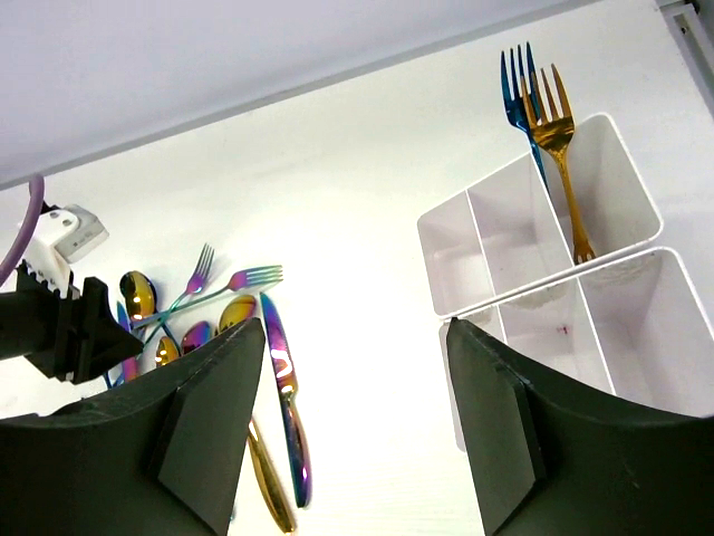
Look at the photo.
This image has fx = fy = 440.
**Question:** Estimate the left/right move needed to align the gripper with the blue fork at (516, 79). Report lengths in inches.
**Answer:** right: 4.1

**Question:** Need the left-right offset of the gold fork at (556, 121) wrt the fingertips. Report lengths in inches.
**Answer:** right: 5.2

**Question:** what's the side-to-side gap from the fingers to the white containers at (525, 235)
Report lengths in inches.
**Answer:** right: 6.1

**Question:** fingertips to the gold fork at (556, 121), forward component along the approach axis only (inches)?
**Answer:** 7.1

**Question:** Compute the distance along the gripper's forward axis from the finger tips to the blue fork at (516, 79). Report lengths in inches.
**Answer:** 7.7

